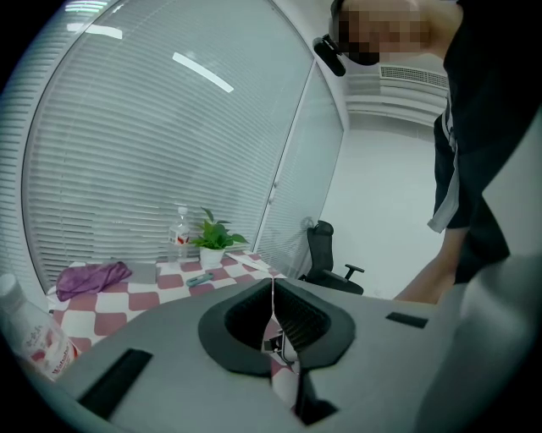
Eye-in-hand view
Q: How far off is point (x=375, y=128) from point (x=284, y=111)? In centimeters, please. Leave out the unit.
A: 190.2
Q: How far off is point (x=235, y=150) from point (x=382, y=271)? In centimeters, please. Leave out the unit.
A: 208.1
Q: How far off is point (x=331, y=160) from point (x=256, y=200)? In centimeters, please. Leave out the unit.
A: 131.9
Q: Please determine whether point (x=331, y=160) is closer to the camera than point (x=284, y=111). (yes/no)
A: no
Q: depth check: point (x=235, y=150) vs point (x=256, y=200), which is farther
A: point (x=256, y=200)
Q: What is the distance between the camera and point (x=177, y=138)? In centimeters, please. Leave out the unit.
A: 35.0
